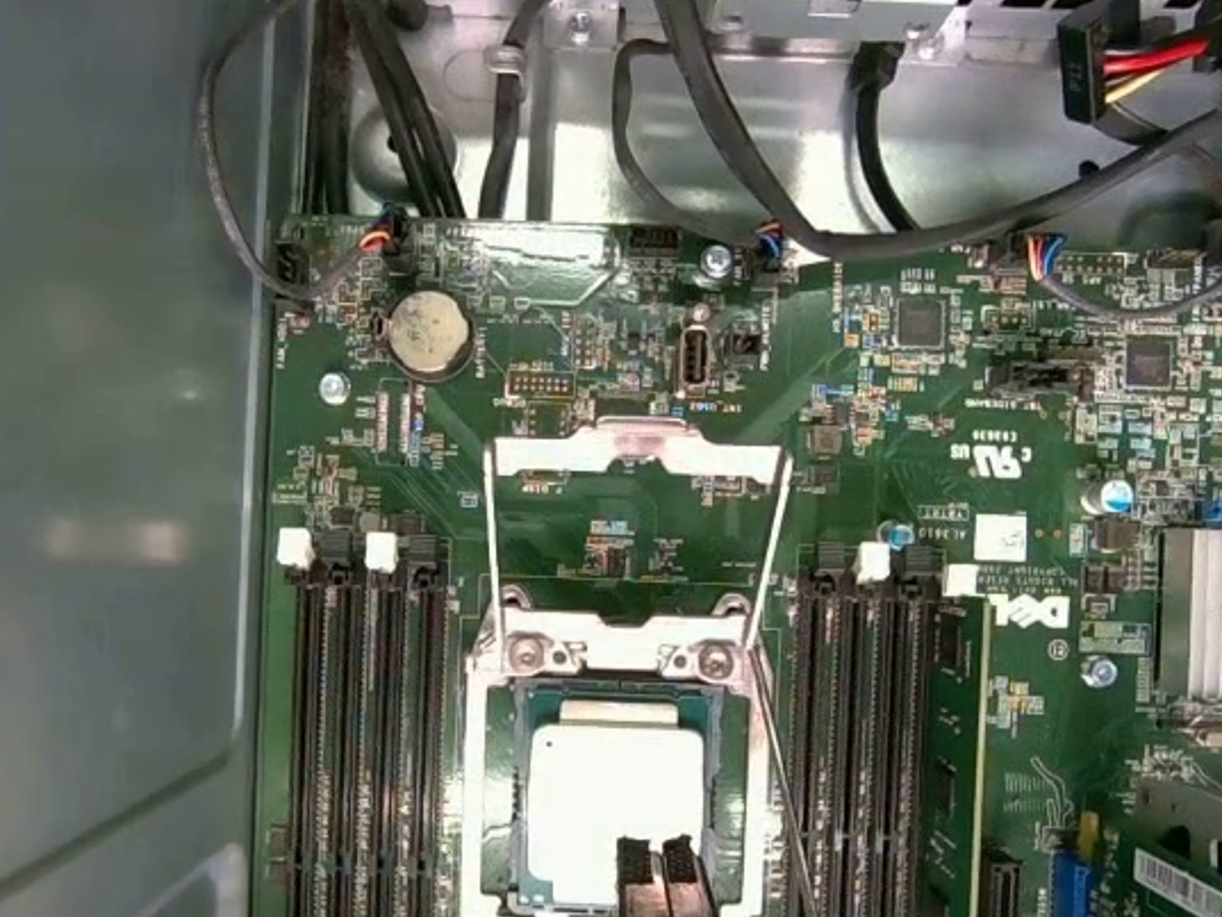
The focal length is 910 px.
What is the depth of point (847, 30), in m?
0.156
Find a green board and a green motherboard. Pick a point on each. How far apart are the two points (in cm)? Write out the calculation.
Green board: pixel (936, 399), depth ≈ 22.8 cm
Green motherboard: pixel (854, 506), depth ≈ 22.8 cm
Offset across the image ≈ 3.4 cm
Depth offset = 22.8 - 22.8 = 0.0 cm
Total distance = sqrt(offset across the image^2 + depth offset^2) = sqrt(3.4^2 + 0.0^2) = 3.4 cm
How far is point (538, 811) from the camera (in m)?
0.221
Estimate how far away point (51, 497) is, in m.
0.142
